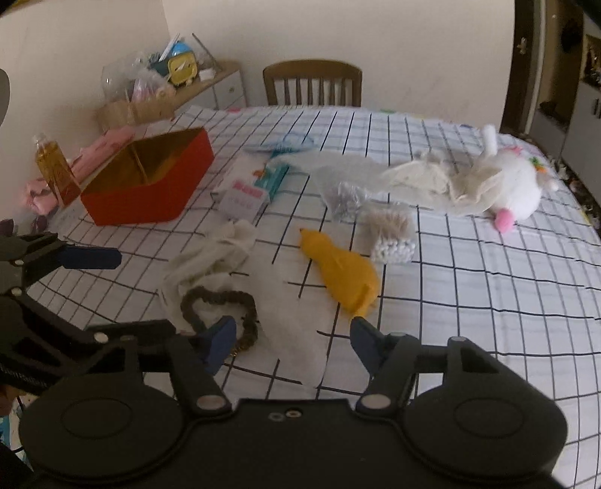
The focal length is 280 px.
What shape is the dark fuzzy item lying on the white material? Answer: It is a rough ring shape.
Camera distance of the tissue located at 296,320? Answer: 239 millimetres.
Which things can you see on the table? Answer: There is a red-orange box, a bottle of amber liquid, a yellow object, a dark fuzzy ring, a bundle of cotton swabs, crumpled white material, some packages and a white plush toy.
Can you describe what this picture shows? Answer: A black robotic gripper is held over a table with a white checked tablecloth, where a yellow object, crumpled white material, a dark fuzzy ring and other household items are spread out, with a wooden chair behind.
